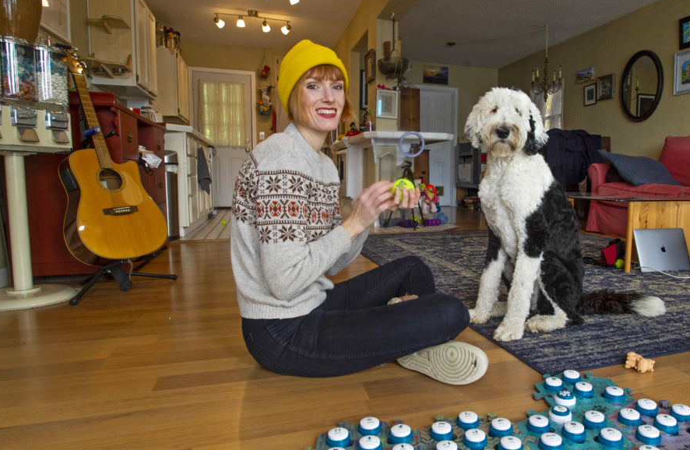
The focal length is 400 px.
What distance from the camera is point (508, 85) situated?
24.8ft

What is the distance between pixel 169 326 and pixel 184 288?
548 mm

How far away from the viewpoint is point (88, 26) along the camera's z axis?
142 inches

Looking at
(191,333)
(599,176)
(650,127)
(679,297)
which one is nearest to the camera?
(191,333)

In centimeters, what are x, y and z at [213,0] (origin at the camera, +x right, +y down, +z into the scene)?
(-174, -297, 524)

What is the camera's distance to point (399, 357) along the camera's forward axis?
1.12 meters

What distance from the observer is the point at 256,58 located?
281 inches

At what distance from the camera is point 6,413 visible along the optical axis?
3.20 ft

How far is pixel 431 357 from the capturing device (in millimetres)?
1111

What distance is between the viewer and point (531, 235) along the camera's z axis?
1403 mm

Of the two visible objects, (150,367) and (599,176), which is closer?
(150,367)

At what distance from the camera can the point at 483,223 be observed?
4.71 metres

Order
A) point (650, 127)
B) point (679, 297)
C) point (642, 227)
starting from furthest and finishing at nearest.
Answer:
point (650, 127)
point (642, 227)
point (679, 297)

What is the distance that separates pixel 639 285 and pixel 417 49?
19.3 feet

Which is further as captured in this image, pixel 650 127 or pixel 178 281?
pixel 650 127

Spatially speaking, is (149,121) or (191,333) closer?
(191,333)

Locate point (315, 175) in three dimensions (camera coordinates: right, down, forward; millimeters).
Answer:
(-79, -129, 1040)

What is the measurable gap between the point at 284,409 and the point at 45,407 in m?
0.61

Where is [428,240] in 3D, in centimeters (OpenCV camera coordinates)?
(76, 14, 362)

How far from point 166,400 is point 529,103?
4.97 feet

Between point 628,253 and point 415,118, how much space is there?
5096 millimetres

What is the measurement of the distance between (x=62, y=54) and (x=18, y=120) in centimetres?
37

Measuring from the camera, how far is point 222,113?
276 inches
